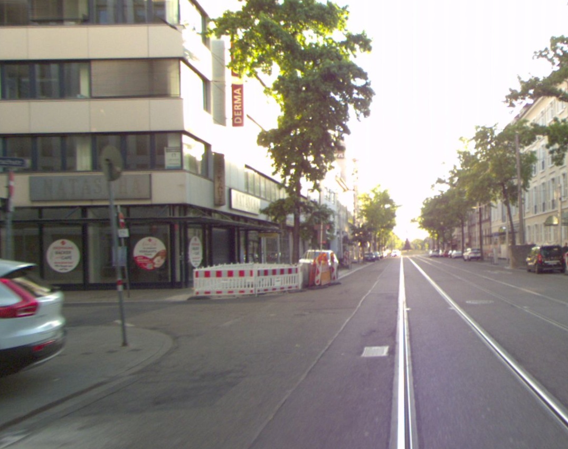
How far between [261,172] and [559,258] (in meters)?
19.5

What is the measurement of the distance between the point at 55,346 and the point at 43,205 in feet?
57.1

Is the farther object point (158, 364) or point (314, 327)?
point (314, 327)

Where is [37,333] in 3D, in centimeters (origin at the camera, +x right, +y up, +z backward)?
(-275, -132, -654)

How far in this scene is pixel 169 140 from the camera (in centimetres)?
2261

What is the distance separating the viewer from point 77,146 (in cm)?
2369

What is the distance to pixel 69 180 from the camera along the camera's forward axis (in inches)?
898

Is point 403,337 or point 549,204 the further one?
point 549,204

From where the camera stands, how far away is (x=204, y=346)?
9.61m

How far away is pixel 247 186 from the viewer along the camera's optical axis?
2992 centimetres

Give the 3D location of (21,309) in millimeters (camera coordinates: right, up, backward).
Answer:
(-2849, -1002, -6394)

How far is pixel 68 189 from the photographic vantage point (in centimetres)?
2273

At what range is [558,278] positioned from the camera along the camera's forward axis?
882 inches

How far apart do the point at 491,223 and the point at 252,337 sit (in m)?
67.4

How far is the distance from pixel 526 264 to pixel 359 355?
1262 inches

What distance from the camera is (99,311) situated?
16666mm

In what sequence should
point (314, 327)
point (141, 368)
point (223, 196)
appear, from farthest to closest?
point (223, 196) > point (314, 327) > point (141, 368)

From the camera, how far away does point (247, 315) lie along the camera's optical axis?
1362 centimetres

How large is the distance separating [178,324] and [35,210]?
1352 cm

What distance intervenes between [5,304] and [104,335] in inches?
227

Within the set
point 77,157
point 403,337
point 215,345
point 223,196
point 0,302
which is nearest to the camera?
point 0,302

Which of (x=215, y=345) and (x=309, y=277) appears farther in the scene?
(x=309, y=277)

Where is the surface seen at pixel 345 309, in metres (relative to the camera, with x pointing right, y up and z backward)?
(1.89, -2.44, -13.71)
